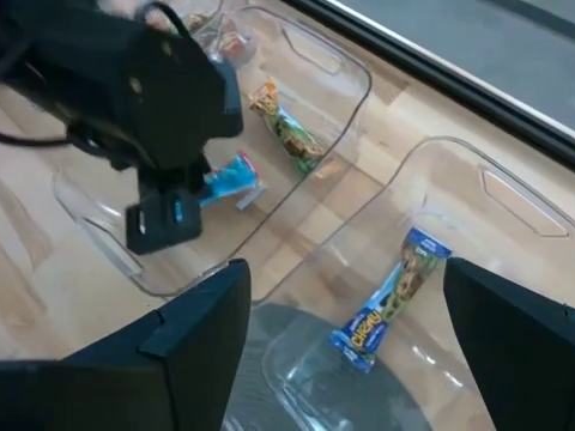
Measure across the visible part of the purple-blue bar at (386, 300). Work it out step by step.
True span ≈ 13.2 cm
Opposite edges: (346, 357), (431, 237)
Apparent span = √((431 - 346)² + (357 - 237)²) = 147 px
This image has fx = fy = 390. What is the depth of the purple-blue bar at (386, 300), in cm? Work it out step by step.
Depth = focal length · true span / apparent span = 390 · 13.2 / 147 = 35.0 cm
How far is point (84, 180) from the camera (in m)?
0.451
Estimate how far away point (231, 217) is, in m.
0.413
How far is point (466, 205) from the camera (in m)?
0.387
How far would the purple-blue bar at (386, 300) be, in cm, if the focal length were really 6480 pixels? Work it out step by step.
Depth = focal length · true span / apparent span = 6480 · 13.2 / 147 = 581.9 cm
